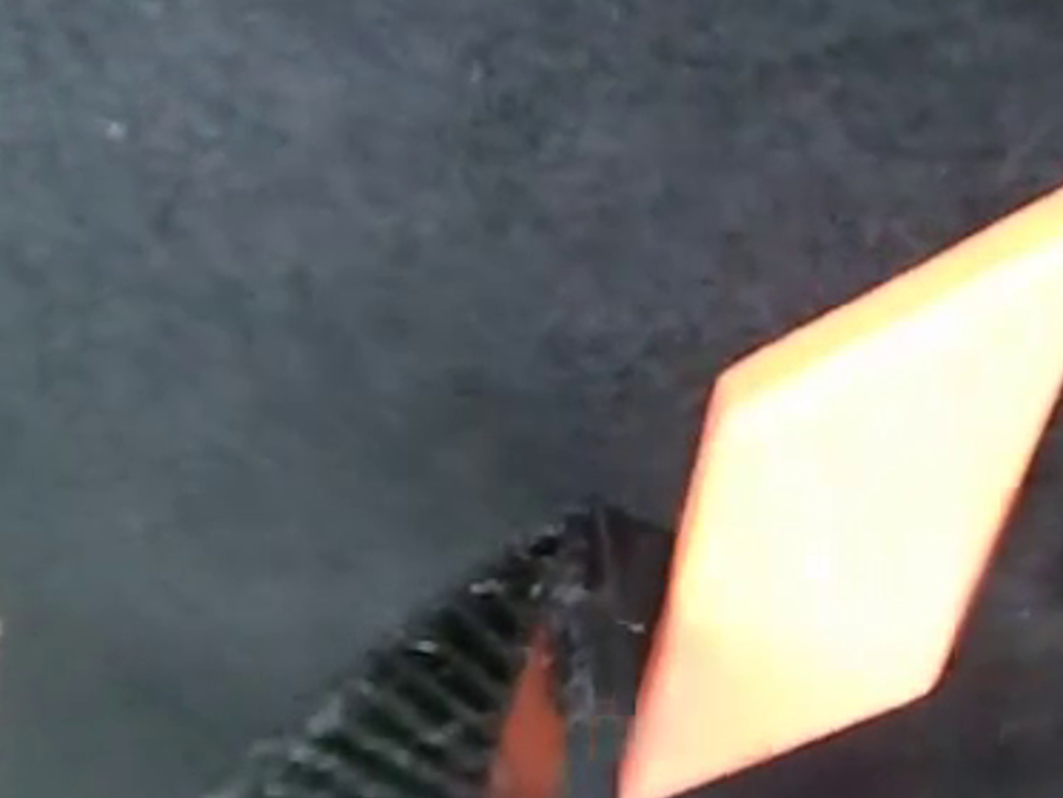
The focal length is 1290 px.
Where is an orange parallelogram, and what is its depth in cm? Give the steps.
Position in the image: (870, 446)
Edge pixels: (709, 422), (994, 545)
Apparent size = √((994 − 709)² + (545 − 422)²) = 310 px
Real size ≈ 2.6 cm
Depth = focal length × real size ÷ apparent size = 1290 × 2.6 ÷ 310 = 10.8 cm
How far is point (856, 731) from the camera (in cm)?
12.9
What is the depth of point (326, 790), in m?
0.092
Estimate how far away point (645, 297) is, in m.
0.106
